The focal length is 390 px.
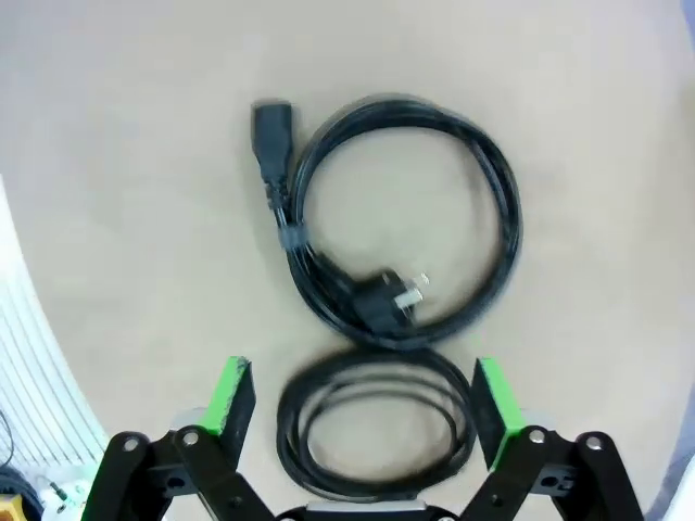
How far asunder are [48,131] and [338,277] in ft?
0.739

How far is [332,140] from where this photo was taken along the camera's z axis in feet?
0.694

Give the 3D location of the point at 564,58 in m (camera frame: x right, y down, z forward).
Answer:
(0.149, -0.146, 0.214)

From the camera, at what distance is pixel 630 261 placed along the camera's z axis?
0.855ft

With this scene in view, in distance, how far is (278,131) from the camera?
0.201 metres

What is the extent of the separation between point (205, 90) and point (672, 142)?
359 millimetres

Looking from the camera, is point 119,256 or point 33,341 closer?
point 119,256

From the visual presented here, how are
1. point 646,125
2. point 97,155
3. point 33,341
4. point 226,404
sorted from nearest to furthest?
1. point 226,404
2. point 97,155
3. point 646,125
4. point 33,341

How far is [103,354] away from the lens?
0.811 feet

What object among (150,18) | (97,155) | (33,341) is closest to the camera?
(150,18)

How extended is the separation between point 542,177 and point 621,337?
168 mm

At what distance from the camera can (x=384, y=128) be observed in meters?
0.222

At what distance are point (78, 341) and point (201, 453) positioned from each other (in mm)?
231

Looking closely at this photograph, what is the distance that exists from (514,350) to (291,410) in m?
0.168

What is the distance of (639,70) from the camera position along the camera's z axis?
21.8cm

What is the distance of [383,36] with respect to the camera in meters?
0.206

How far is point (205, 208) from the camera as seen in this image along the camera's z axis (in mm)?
227

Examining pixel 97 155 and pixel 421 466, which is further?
pixel 421 466

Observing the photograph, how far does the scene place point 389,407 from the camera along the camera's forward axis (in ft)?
0.903

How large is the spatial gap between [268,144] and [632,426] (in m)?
0.433

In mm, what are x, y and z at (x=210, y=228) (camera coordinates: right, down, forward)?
(-85, -25, 230)

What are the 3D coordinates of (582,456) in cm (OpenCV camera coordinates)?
(6.0, 4.8, 8.0)

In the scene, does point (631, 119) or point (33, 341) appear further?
point (33, 341)
